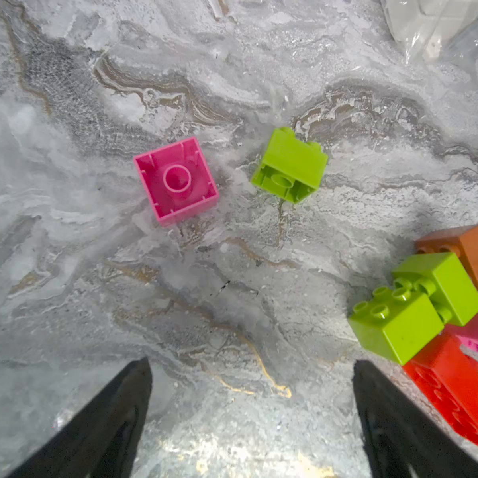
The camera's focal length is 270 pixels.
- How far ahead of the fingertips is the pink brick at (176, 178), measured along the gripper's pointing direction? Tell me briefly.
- Roughly 6.8 centimetres.
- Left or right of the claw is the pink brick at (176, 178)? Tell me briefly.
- Left, no doubt.
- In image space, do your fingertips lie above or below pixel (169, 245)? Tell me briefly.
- In the picture, the fingertips are below pixel (169, 245).
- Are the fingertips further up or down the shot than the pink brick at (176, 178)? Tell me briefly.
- In the shot, the fingertips appear further down.
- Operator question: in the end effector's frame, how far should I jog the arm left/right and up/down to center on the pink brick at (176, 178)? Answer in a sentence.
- It's 3.8 centimetres to the left and 4.7 centimetres up in the gripper's frame.
